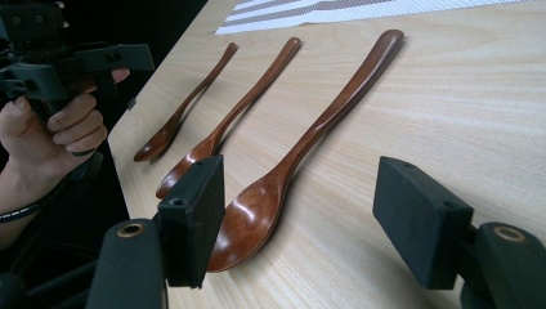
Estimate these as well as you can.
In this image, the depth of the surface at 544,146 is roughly 3.9 in.
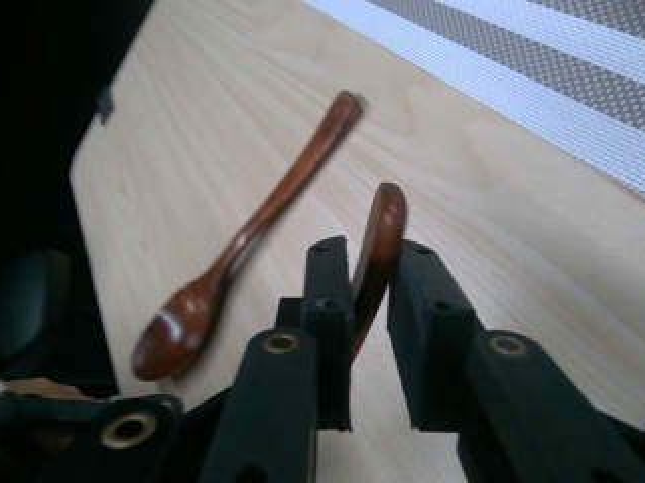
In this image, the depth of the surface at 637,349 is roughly 4.4 in.
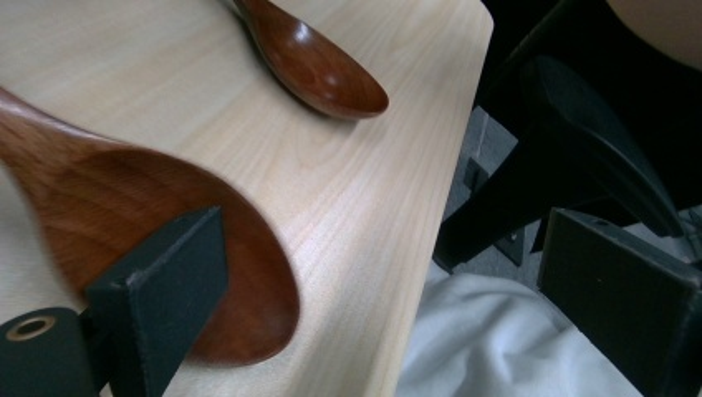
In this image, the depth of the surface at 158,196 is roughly 3.3 in.
